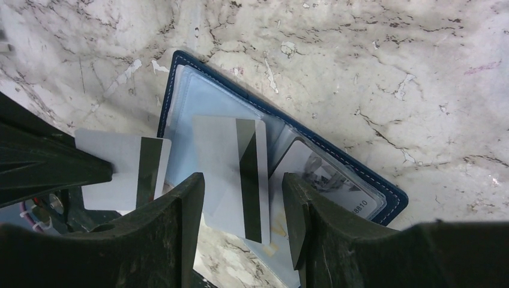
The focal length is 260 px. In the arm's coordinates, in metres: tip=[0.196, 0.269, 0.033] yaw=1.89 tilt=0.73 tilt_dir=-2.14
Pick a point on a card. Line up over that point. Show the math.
Card: pixel (137, 154)
Where the gripper would land: (253, 171)
Error right in the picture ≈ -0.072 m
Error up in the picture ≈ 0.007 m
Picture right, in the arm's axes = (cos(yaw), sin(yaw)) = (cos(1.89), sin(1.89)) = (-0.314, 0.949)
Picture up, in the arm's axes = (-sin(yaw), cos(yaw)) = (-0.949, -0.314)
Move = error right × picture right + error up × picture up = -0.072 × (-0.314, 0.949) + 0.007 × (-0.949, -0.314) = (0.016, -0.071) m
Goal = tip + move = (0.196, 0.269) + (0.016, -0.071) = (0.212, 0.198) m
Distance to move = √(0.016² + (-0.071)²) = 0.073 m
Lined up already (within 0.02 m)? 0.073 ≥ 0.02, so no
